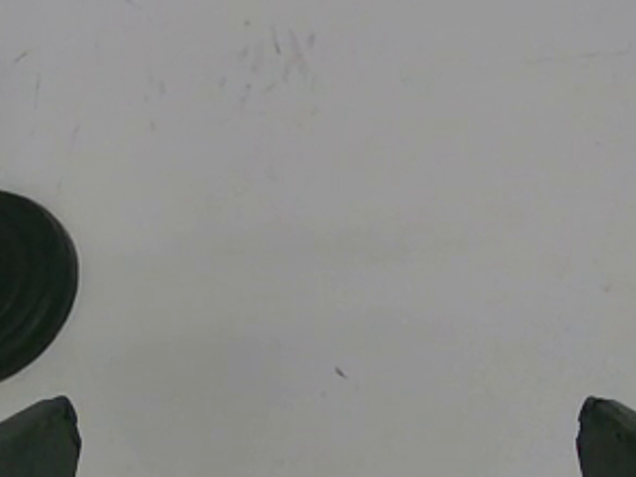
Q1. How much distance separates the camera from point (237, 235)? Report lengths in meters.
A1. ~0.450 meters.

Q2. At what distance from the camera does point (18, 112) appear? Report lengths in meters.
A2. ~0.513 meters.

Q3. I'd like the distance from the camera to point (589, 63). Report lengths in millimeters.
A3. ~469 millimeters.

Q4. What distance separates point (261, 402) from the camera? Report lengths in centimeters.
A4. ~40.2 centimeters.

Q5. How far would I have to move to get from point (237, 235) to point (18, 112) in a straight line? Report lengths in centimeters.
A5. ~16.7 centimeters.

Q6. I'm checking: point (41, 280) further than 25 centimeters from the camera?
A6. Yes.

